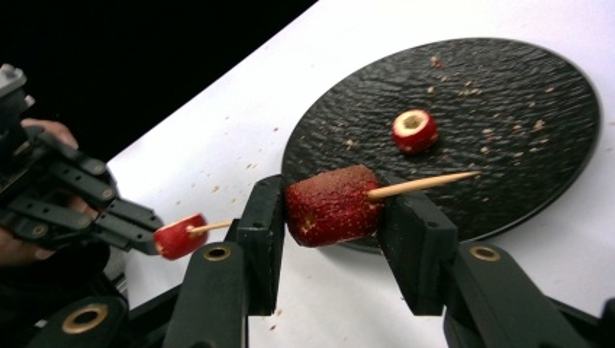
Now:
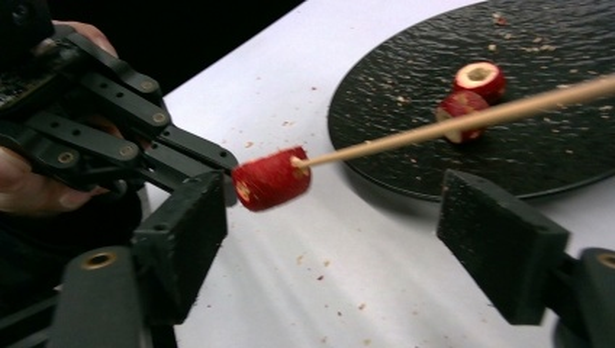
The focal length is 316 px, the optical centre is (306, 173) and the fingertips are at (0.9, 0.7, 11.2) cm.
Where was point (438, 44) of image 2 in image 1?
[385, 85]
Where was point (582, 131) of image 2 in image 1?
[498, 177]
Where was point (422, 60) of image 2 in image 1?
[370, 102]
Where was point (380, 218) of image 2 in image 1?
[326, 264]
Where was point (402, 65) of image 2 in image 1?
[352, 108]
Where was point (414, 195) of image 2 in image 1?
[354, 247]
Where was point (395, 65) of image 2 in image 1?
[346, 108]
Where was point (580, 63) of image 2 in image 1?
[502, 107]
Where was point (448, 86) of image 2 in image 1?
[392, 129]
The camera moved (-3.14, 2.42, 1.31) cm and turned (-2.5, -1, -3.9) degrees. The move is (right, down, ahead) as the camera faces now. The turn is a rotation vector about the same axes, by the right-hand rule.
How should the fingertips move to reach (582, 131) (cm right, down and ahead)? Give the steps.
In image 1: (498, 177)
Lens distortion: small
Without the rotation = (498, 177) rotated by (2.5, 1, 3.9) degrees = (505, 177)
Disparity in x = 505 - 582 = -77 px
Pixels from centre = 505 - 306 = 199 px
Depth = (focal length * move right - pixels from centre * move ahead) / disparity = (316 * (-3.14) - 199 * 1.31) / (-77) = (-992.24 - 260.69) / (-77) = -1252.93 / (-77) = 16.3 cm
Right of the camera ≈ 14.4 cm
Down from the camera ≈ -2.2 cm
From the fingertips = (right, down, depth) - fingertips = (14.4, -2.2, 16.3) - (0.9, 0.7, 11.2) = (13.5, -2.9, 5.1) cm
Between the fingers? no
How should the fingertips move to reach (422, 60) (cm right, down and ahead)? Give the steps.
In image 1: (370, 102)
Lens distortion: small
Without the rotation = (370, 102) rotated by (2.5, 1, 3.9) degrees = (382, 92)
Disparity in x = 382 - 422 = -40 px
Pixels from centre = 382 - 306 = 76 px
Depth = (focal length * move right - pixels from centre * move ahead) / disparity = (316 * (-3.14) - 76 * 1.31) / (-40) = (-992.24 - 99.56) / (-40) = -1091.8 / (-40) = 27.3 cm
Right of the camera = (x - centre x) * depth / focal length = (422 - 306) * 27.3 / 316 = 10.0 cm
Down from the camera = (y - centre y) * depth / focal length = (60 - 173) * 27.3 / 316 = -9.8 cm
From the fingertips = (right, down, depth) - fingertips = (10.0, -9.8, 27.3) - (0.9, 0.7, 11.2) = (9.1, -10.5, 16.1) cm
Between the fingers? no
